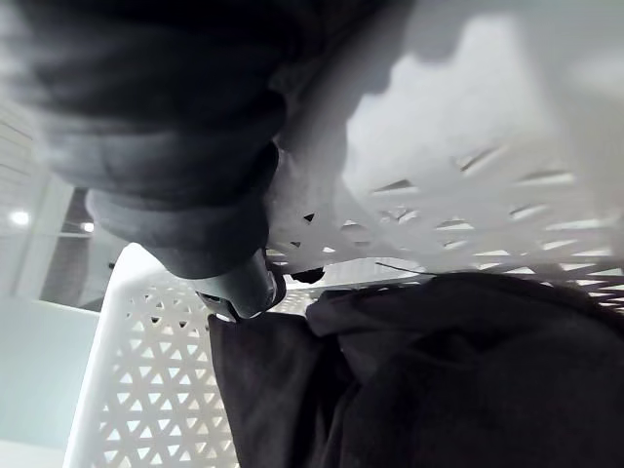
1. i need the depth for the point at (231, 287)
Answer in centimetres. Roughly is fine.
approximately 8 centimetres
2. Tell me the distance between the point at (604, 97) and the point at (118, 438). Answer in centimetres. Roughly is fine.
approximately 22 centimetres
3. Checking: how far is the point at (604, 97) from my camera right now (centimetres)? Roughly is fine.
approximately 4 centimetres
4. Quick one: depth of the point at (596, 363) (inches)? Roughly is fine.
approximately 4 inches
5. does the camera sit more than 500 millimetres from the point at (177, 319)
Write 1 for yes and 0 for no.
0
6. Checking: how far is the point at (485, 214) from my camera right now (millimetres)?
approximately 70 millimetres
